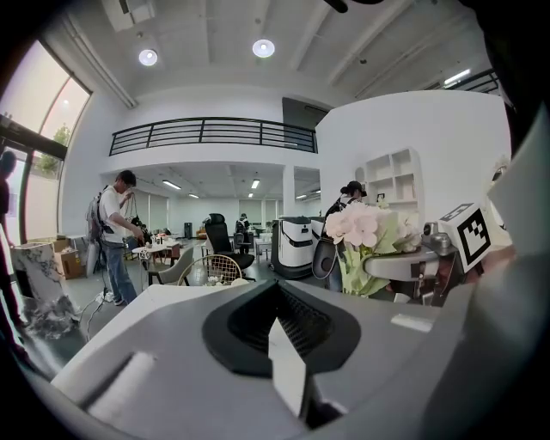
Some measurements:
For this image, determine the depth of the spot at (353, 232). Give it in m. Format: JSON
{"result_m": 0.15}

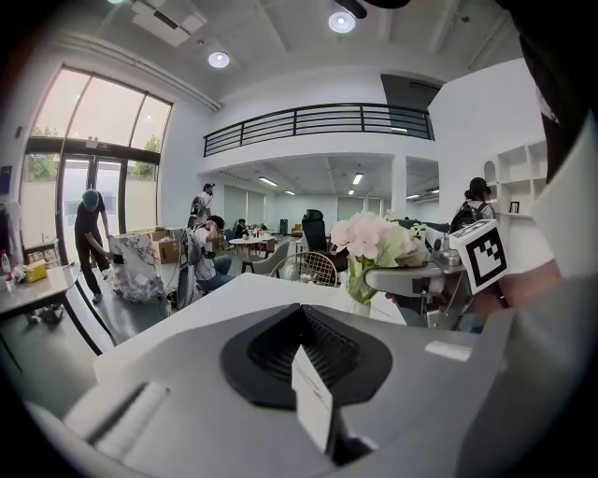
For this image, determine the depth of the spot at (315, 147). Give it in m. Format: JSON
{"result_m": 2.65}

